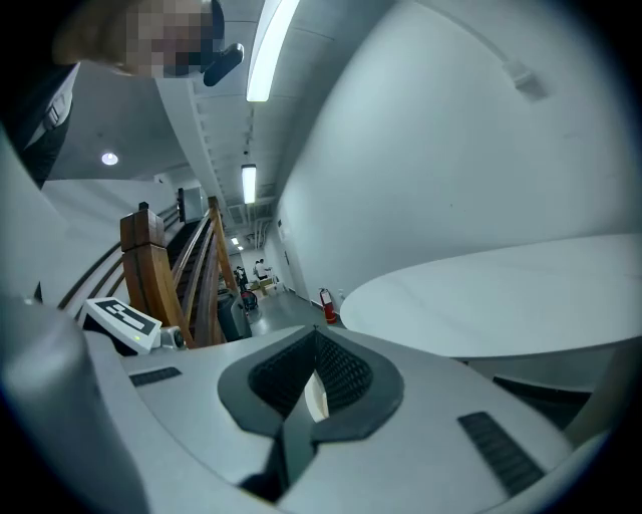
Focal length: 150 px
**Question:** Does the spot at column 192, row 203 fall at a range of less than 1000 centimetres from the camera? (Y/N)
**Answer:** Y

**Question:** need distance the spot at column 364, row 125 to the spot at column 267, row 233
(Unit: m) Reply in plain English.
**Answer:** Straight-line distance, the spot at column 364, row 125 to the spot at column 267, row 233: 4.395 metres.

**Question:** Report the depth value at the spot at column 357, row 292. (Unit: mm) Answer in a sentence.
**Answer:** The camera is separated from the spot at column 357, row 292 by 542 millimetres.

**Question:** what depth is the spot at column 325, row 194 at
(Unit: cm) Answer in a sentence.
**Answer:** The spot at column 325, row 194 has a depth from the camera of 143.5 centimetres.

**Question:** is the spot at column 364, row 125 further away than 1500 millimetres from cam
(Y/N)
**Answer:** N

